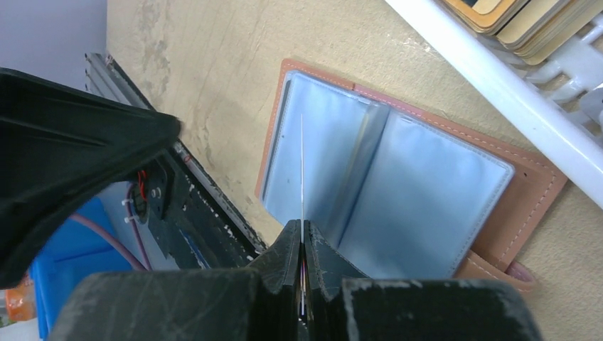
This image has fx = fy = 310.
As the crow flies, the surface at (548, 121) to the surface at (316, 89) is 0.11 meters.
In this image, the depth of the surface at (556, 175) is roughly 0.11 meters.
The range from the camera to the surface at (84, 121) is 0.16 meters.
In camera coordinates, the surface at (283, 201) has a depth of 0.20 meters.
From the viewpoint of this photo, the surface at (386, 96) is 0.16 meters away.
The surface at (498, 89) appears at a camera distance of 0.09 meters.
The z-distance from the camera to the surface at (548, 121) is 0.08 meters.
